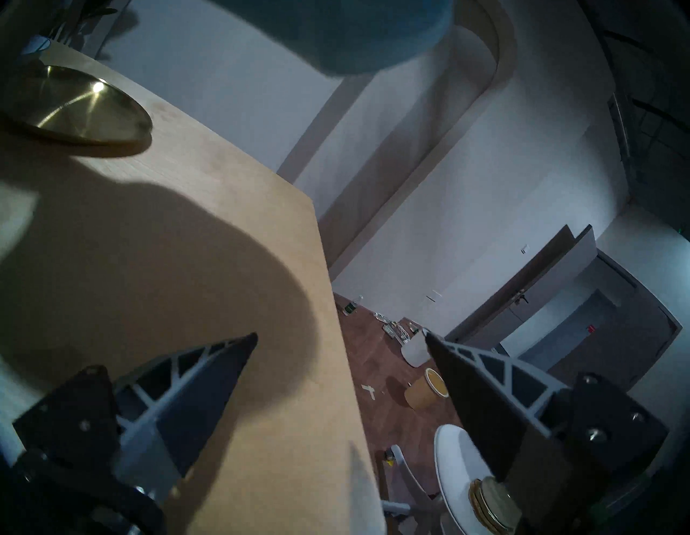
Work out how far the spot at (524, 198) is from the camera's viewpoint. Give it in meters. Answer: ~2.01 m
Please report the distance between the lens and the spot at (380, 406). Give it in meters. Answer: ~1.46 m
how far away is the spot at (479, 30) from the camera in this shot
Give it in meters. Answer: ~1.38 m
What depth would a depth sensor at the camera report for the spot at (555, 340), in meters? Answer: ~4.43 m
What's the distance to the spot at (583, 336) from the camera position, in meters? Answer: ~4.05 m
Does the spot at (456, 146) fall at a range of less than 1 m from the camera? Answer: no
